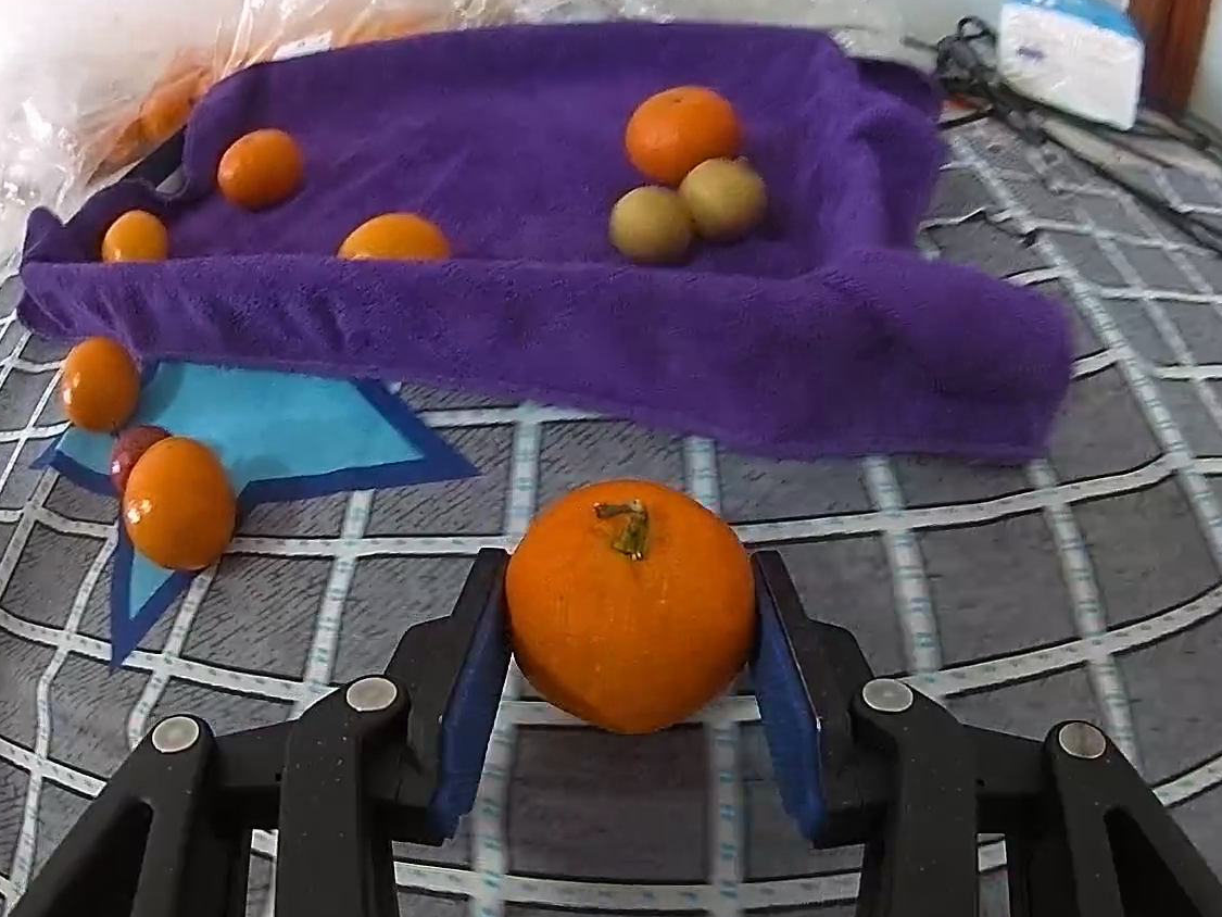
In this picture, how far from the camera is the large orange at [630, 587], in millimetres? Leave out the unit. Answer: 95
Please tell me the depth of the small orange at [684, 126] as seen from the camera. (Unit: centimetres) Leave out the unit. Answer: 21.9
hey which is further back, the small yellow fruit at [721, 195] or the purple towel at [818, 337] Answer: small yellow fruit
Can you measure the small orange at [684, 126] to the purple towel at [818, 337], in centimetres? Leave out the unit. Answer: 11.4
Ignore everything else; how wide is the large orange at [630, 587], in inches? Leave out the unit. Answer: 1.6
